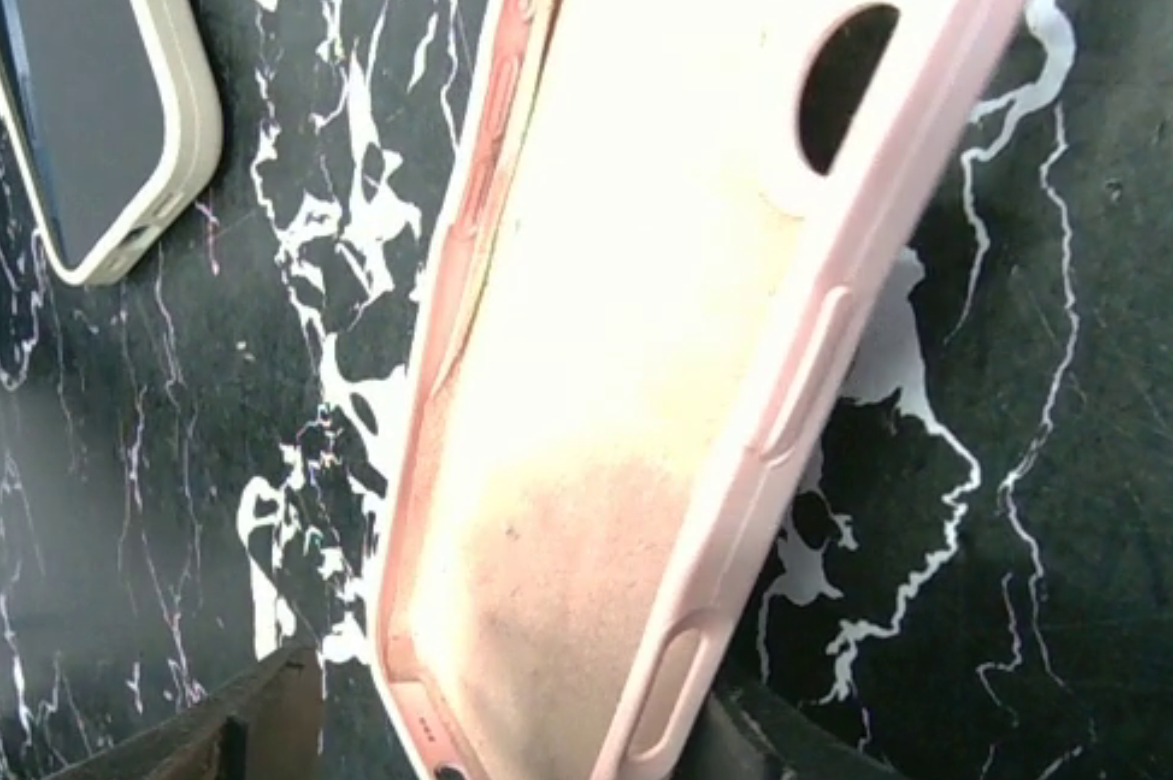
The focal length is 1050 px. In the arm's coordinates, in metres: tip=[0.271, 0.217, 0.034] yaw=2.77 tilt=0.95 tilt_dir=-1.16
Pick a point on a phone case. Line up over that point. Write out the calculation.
Phone case: at (670, 234)
Spot straight below the gripper: (540, 651)
Offset right in the picture ≈ 0.022 m
Offset up in the picture ≈ 0.059 m
Picture right, in the arm's axes = (cos(yaw), sin(yaw)) = (cos(2.77), sin(2.77)) = (-0.932, 0.363)
Picture up, in the arm's axes = (-sin(yaw), cos(yaw)) = (-0.363, -0.932)
Move = offset right · picture right + offset up · picture up = 0.022 · (-0.932, 0.363) + 0.059 · (-0.363, -0.932) = (-0.042, -0.047) m
New position = tip + move = (0.271, 0.217) + (-0.042, -0.047) = (0.229, 0.170) m
Distance to move = √((-0.042)² + (-0.047)²) = 0.063 m
Lined up already (within 0.02 m)? 0.063 ≥ 0.02, so no
